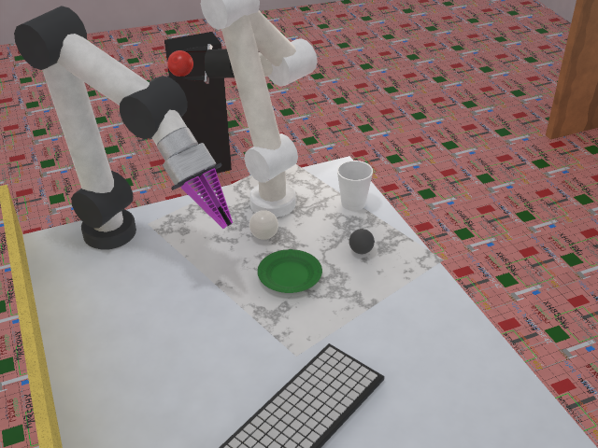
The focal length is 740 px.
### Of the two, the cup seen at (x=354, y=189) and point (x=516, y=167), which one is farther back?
point (x=516, y=167)

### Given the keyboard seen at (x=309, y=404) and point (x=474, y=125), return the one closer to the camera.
keyboard seen at (x=309, y=404)

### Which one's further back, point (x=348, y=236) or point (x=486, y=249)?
point (x=486, y=249)

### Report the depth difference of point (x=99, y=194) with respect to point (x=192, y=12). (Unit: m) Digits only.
-2.97

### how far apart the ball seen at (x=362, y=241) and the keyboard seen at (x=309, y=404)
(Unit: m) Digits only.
0.43

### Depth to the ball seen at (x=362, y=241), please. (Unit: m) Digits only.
1.62

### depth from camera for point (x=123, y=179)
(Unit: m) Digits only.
1.66

